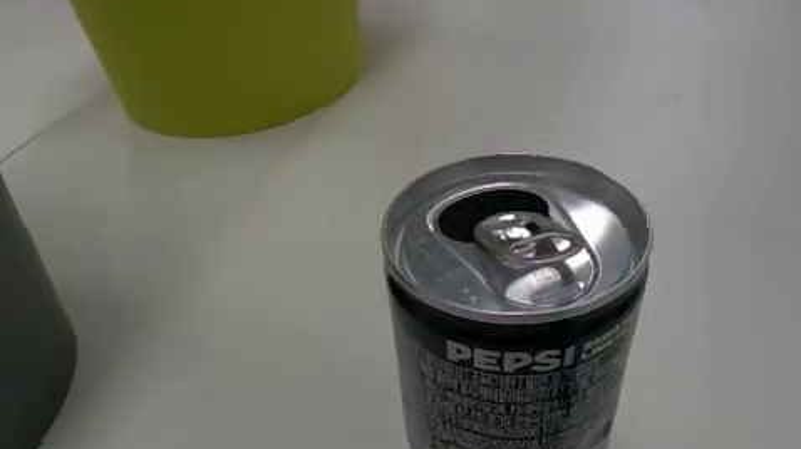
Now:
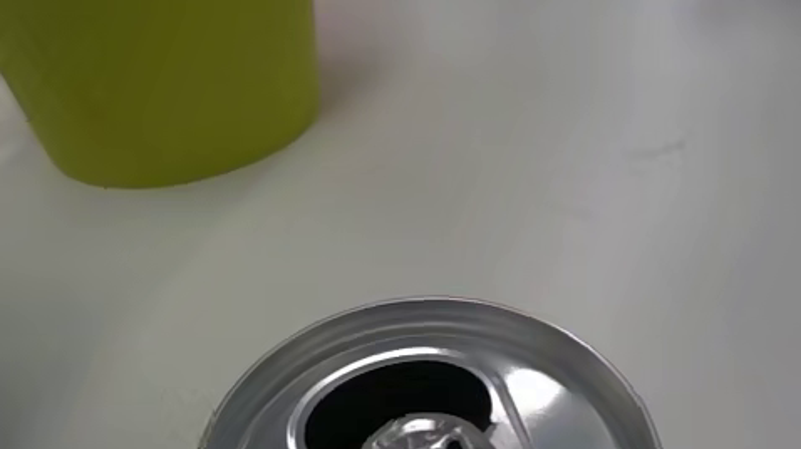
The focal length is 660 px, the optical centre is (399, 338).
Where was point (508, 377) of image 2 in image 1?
[557, 195]
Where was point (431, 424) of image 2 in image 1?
[514, 216]
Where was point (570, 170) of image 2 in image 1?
[583, 115]
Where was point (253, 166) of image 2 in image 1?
[308, 117]
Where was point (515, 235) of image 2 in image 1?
hidden
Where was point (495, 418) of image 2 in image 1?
[551, 213]
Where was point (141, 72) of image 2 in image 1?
[220, 34]
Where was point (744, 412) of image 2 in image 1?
[724, 294]
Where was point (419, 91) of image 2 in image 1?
[448, 52]
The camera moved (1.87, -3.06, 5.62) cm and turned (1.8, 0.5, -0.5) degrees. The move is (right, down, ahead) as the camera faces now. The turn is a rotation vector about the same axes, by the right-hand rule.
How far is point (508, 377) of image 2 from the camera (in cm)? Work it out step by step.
Match in image 1: (557, 195)
Lens distortion: small
Without the rotation = (557, 195) rotated by (-1.8, -0.5, 0.5) degrees = (551, 218)
Shift in y = 218 - 377 = -159 px
Pixels from centre = 218 - 338 = -120 px
Depth = (focal length · move down - pixels from centre · move ahead) / shift = (660 · (-3.06) - (-120) · 5.62) / (-159) = (-2019.6 - (-674.4)) / (-159) = -1345.2 / (-159) = 8.5 cm
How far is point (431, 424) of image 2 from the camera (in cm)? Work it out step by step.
Match in image 1: (514, 216)
Lens distortion: small
Without the rotation = (514, 216) rotated by (-1.8, -0.5, 0.5) degrees = (508, 238)
Shift in y = 238 - 424 = -186 px
Pixels from centre = 238 - 338 = -100 px
Depth = (focal length · move down - pixels from centre · move ahead) / shift = (660 · (-3.06) - (-100) · 5.62) / (-186) = (-2019.6 - (-562)) / (-186) = -1457.6 / (-186) = 7.8 cm
